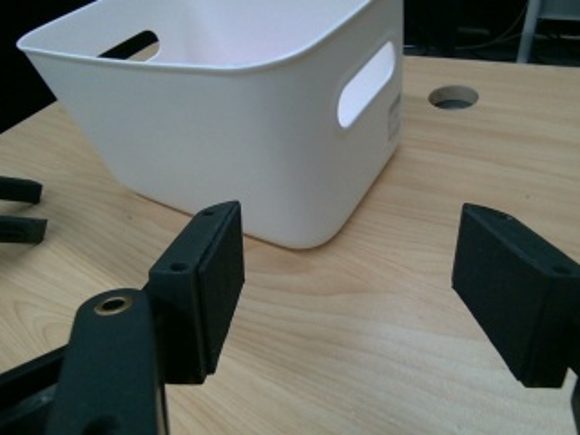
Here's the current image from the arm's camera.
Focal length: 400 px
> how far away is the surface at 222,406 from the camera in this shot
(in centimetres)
22.6 centimetres
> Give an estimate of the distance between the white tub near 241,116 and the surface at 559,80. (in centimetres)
35.3 centimetres
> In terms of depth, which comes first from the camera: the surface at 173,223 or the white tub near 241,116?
the white tub near 241,116
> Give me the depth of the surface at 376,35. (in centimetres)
23.5 centimetres
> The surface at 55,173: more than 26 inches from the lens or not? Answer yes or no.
no
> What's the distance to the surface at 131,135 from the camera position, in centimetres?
28.6 centimetres
